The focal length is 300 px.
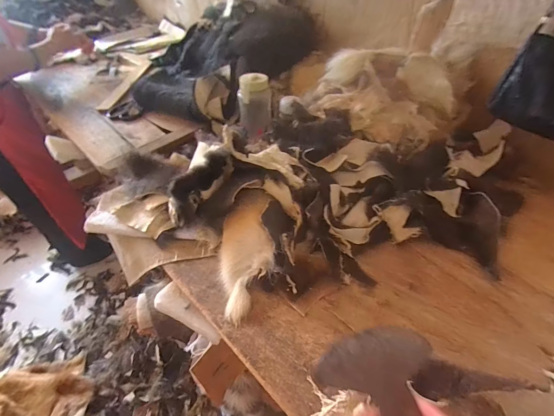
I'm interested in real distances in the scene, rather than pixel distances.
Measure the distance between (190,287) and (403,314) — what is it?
13.71 inches

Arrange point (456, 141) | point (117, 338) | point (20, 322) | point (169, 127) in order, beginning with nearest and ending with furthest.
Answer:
point (456, 141)
point (169, 127)
point (117, 338)
point (20, 322)

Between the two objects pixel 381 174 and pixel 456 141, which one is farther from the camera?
pixel 456 141

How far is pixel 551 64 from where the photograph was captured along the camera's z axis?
0.578 metres

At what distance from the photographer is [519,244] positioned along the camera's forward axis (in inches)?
23.20

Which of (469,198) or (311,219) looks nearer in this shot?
(311,219)

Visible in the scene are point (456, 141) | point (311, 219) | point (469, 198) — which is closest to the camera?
point (311, 219)

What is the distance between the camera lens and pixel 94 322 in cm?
145.6

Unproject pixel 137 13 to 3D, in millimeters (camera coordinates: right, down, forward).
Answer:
(-831, -1156, 1773)

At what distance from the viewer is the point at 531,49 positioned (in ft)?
1.955

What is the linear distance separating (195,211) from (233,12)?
2.389 ft

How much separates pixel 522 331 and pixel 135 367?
1.344m

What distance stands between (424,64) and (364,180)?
341mm

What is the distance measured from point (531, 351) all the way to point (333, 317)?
28.7 cm

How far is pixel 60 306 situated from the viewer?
1.605 meters

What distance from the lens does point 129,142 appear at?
0.794m

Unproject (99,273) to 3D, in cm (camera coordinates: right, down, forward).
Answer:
(-97.2, 35.9, 163.2)

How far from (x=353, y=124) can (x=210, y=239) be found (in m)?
0.400

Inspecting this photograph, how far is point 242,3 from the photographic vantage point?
93.4cm

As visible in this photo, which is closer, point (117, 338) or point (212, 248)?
point (212, 248)

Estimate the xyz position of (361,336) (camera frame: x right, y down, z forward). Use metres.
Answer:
(0.078, 0.119, 0.276)

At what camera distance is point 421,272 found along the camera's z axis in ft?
1.727

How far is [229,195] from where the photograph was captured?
537 millimetres
